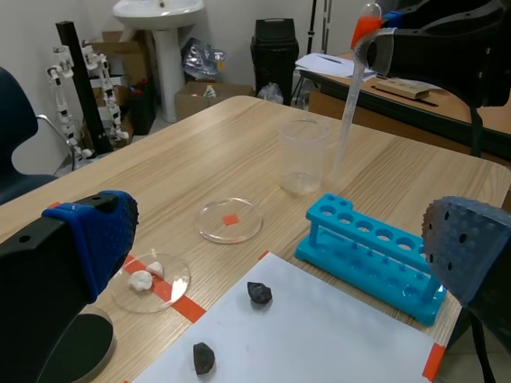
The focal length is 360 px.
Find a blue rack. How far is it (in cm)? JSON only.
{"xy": [377, 267], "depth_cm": 40.5}
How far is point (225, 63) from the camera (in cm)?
253.5
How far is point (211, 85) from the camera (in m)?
2.39
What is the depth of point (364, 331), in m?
0.36
